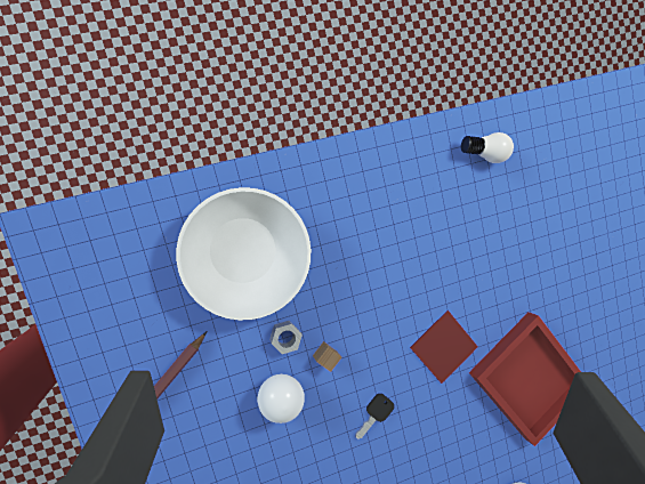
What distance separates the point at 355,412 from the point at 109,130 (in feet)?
3.597

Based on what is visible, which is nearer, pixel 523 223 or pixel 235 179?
pixel 235 179

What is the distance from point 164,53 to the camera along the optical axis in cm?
123.1

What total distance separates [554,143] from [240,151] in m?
0.978

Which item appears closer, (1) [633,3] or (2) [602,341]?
(2) [602,341]

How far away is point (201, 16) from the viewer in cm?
124.6

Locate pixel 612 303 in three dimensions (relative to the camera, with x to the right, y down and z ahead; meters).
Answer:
(0.337, 0.071, 0.517)

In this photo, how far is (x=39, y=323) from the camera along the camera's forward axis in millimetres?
367

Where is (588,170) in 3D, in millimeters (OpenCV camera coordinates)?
(293, -79, 491)

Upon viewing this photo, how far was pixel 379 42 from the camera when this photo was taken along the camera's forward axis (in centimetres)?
138.2

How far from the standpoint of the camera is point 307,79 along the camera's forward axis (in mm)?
1337

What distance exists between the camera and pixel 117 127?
1.217 metres

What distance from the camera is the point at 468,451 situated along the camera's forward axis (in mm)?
487

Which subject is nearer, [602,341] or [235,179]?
[235,179]

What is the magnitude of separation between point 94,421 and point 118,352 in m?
0.065

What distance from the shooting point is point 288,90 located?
1.326 meters

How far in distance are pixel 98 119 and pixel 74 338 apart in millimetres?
1011
